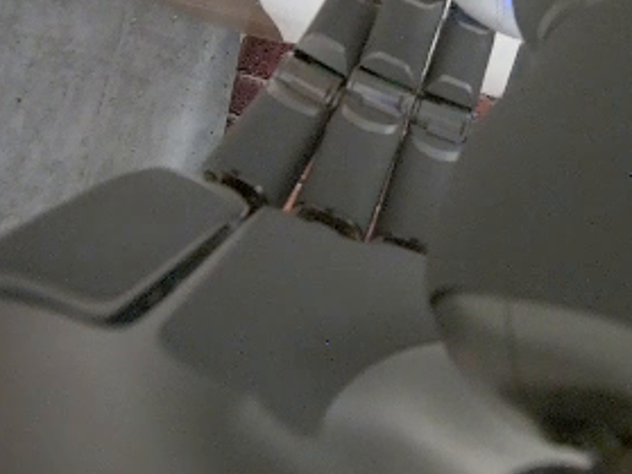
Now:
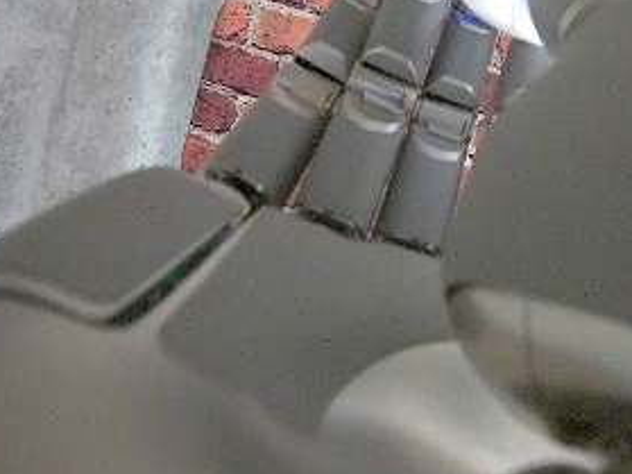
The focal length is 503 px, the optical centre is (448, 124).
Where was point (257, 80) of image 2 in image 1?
hidden
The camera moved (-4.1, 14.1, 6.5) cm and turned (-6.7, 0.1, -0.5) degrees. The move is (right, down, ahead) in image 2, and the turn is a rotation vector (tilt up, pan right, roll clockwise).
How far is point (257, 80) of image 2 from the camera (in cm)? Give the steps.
Same point in image 1: hidden, so can't triangulate
Estimated depth ≈ 76.1 cm
